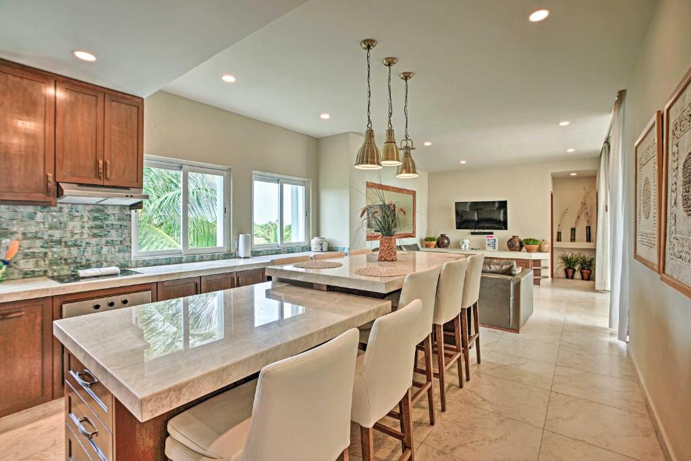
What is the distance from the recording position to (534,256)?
7.20m

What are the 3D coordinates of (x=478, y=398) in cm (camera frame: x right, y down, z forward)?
(100, 127, 252)

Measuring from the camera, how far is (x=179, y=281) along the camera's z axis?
122 inches

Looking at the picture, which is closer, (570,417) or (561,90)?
(570,417)

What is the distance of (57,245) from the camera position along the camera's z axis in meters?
2.87

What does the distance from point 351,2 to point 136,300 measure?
2.81 meters

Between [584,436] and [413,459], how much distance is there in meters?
1.18

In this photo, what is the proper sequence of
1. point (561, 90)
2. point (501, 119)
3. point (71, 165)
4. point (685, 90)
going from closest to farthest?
point (685, 90) < point (71, 165) < point (561, 90) < point (501, 119)

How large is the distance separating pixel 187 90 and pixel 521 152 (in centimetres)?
596

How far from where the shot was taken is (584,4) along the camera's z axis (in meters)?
2.18

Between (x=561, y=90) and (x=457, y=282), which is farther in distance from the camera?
(x=561, y=90)

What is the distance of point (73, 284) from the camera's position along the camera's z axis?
247 centimetres

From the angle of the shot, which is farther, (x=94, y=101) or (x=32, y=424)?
(x=94, y=101)

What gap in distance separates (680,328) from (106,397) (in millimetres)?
2472

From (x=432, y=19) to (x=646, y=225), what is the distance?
6.77 feet

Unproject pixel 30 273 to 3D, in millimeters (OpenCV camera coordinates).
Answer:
(-2581, 353, 2727)

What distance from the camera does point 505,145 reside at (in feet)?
19.6

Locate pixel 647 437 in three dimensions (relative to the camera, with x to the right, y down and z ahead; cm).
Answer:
(184, 126, 204)

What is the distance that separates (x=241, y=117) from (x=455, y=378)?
3880 mm

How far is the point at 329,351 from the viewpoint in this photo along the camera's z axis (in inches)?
35.7

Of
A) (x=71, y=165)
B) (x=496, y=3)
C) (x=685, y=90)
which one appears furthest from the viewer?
(x=71, y=165)

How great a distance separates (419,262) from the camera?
2754 millimetres

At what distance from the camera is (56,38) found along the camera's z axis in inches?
83.7
